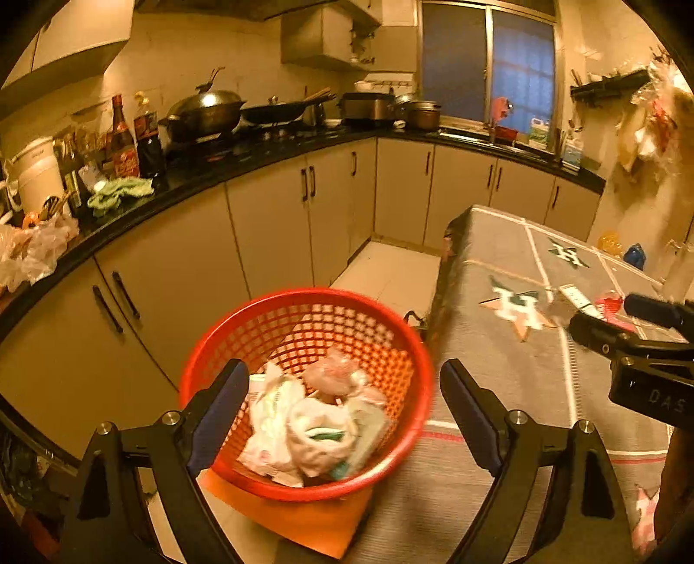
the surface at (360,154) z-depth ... 50.9 in.
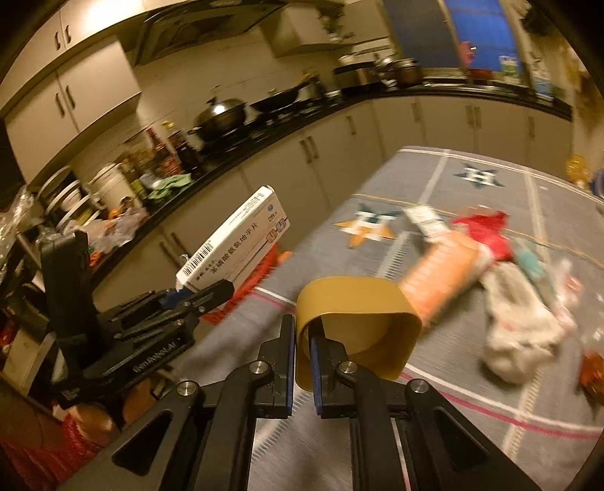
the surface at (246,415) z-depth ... 2.2 in.
